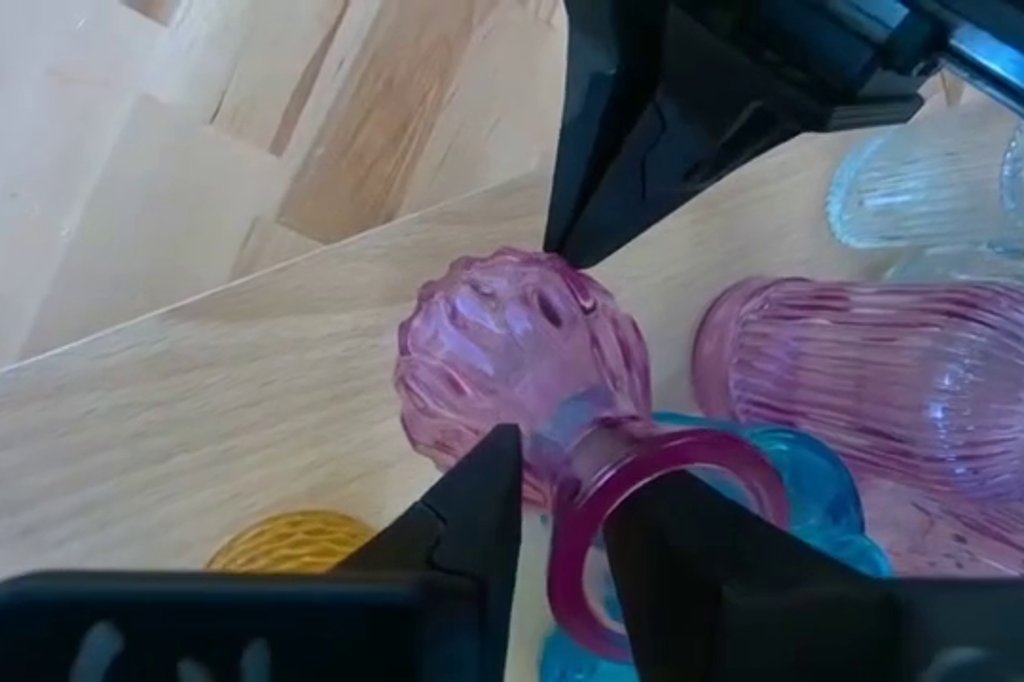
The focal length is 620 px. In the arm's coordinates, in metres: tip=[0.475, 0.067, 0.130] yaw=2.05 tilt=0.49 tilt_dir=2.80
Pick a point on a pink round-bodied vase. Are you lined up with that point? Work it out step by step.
Pink round-bodied vase: at (524, 357)
Where the gripper would land: (571, 453)
Gap right in the image ≈ -0.002 m
Gap up in the image ≈ 0.017 m
Image right, in the arm's axes = (cos(yaw), sin(yaw)) = (cos(2.05), sin(2.05)) = (-0.461, 0.887)
Image up, in the arm's axes = (-sin(yaw), cos(yaw)) = (-0.887, -0.461)
Move = gap right * image right + gap up * image up = -0.002 * (-0.461, 0.887) + 0.017 * (-0.887, -0.461) = (-0.014, -0.010) m
New position = tip + move = (0.475, 0.067) + (-0.014, -0.010) = (0.461, 0.057) m
Length of the move = sqrt((-0.014)^2 + (-0.010)^2) = 0.017 m
Lined up (within 0.02 m)? 0.017 < 0.02, so yes
